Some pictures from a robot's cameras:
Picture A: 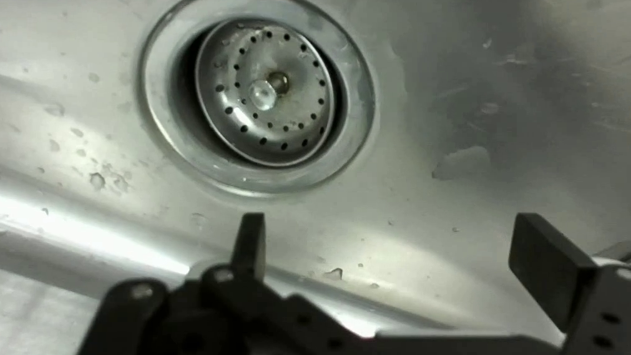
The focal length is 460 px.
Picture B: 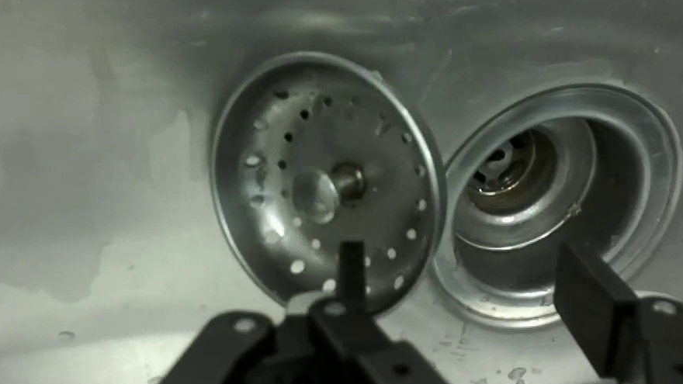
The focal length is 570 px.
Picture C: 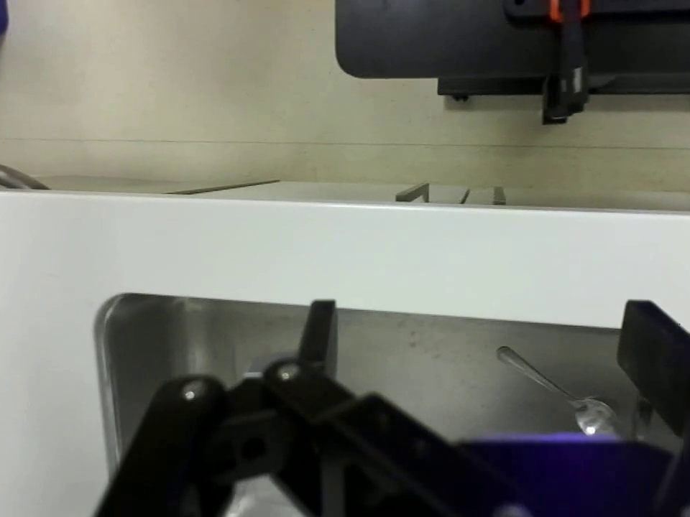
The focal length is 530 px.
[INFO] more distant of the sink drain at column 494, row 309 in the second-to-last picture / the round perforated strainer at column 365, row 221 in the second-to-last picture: The sink drain
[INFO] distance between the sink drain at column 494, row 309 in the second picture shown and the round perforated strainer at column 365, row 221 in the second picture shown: 4.0 inches
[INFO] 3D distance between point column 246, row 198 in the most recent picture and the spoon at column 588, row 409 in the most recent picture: 17.9 inches
